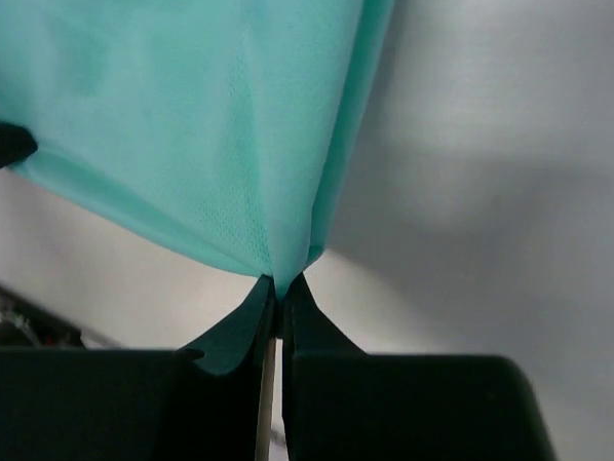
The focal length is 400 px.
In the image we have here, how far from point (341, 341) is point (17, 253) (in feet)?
1.531

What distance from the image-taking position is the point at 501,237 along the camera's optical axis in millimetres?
149

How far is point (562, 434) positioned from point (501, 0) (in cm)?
18.3

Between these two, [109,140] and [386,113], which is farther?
[109,140]

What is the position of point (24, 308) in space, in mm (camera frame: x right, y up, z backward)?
(-354, -98, -493)

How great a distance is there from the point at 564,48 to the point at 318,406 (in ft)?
0.412

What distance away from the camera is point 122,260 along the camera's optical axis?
1.014 feet

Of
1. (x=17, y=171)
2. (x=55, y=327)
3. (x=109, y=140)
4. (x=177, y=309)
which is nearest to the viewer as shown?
(x=109, y=140)

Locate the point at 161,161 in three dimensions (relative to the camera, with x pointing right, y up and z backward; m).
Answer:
(-0.072, 0.034, -0.197)

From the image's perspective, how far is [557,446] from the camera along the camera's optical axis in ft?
0.613

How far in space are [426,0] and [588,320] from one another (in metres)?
0.127

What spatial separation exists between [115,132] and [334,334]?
0.177m

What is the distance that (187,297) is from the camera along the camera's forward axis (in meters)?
0.288

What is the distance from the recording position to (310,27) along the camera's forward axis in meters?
0.130

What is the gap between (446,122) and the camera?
13.8cm

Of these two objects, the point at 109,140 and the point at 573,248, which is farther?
the point at 109,140

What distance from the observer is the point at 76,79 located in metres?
0.209

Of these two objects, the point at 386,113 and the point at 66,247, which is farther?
the point at 66,247

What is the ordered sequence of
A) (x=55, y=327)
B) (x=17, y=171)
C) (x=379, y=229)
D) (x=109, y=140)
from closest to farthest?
(x=379, y=229), (x=109, y=140), (x=17, y=171), (x=55, y=327)

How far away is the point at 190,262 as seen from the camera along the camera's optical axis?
26.2cm

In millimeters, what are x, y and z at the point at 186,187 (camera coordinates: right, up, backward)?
(-58, 21, -192)

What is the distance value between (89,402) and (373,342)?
19.6cm

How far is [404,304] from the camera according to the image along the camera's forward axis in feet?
0.622
